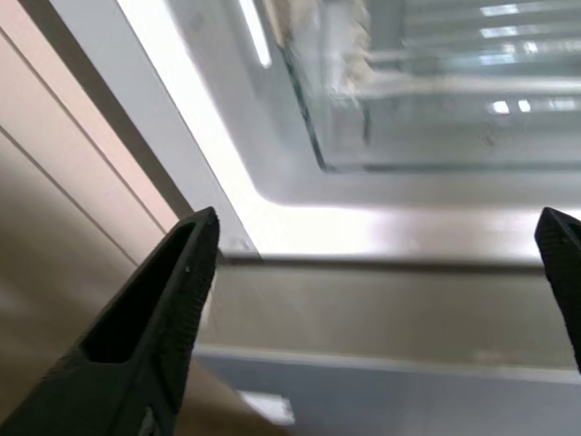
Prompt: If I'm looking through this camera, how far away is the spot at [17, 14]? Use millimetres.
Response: about 234 millimetres

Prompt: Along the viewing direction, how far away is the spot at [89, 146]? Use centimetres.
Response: about 30.7 centimetres

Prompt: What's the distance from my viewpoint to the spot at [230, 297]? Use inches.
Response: about 12.5 inches

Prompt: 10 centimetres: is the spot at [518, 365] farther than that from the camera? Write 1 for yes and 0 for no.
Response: 1

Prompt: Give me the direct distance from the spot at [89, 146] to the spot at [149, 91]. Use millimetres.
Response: about 97 millimetres

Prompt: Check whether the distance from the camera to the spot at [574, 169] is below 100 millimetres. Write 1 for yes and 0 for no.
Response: 0

